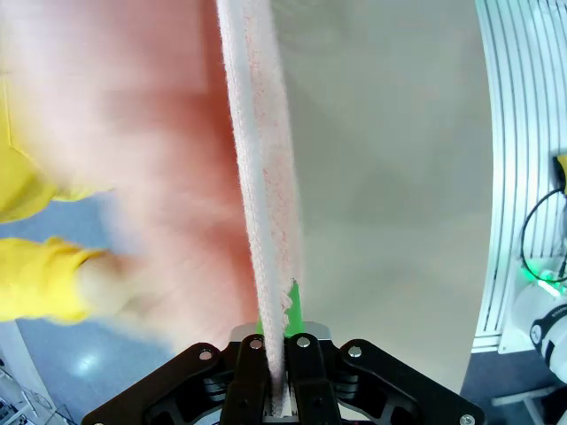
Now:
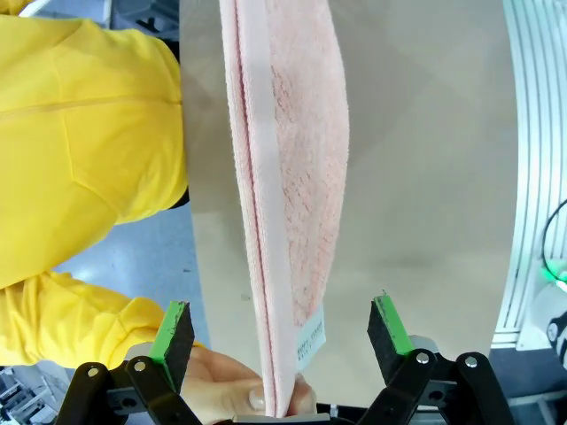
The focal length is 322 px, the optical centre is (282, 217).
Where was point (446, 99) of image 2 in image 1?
[415, 96]
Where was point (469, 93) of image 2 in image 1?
[438, 89]
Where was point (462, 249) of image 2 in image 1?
[436, 252]
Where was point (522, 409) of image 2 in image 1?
[507, 408]
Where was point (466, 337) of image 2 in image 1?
[444, 344]
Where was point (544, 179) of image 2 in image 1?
[521, 177]
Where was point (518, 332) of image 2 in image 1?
[499, 335]
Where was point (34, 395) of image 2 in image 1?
[16, 410]
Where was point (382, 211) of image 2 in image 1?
[348, 215]
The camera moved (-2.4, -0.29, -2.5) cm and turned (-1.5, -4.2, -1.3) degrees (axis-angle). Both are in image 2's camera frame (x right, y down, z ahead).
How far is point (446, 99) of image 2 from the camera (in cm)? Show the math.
Same point in image 1: (415, 96)
Lens distortion: too large to triangulate
Estimated depth ≈ 43.6 cm
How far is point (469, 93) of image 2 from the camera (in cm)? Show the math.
Same point in image 1: (438, 89)
Lens distortion: too large to triangulate
Estimated depth ≈ 42.2 cm
